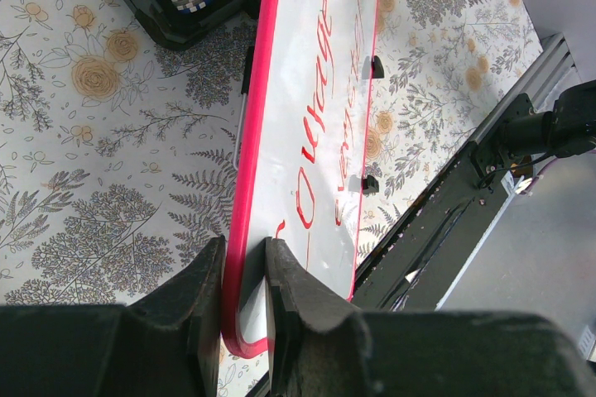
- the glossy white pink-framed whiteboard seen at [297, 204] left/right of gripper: right
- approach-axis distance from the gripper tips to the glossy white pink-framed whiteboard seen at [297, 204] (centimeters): 3.4
